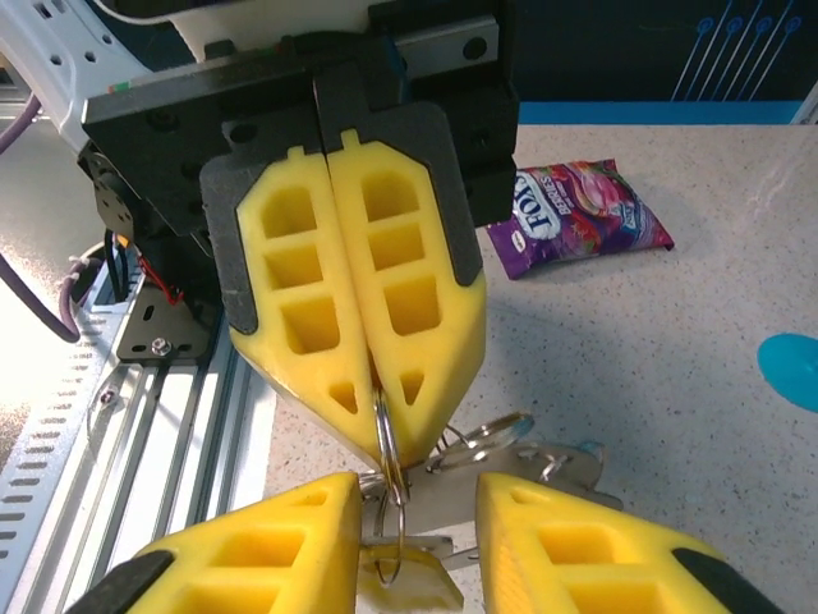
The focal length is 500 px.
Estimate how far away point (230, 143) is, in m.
0.111
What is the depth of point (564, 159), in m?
0.570
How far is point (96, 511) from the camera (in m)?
0.313
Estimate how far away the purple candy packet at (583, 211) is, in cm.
48.1
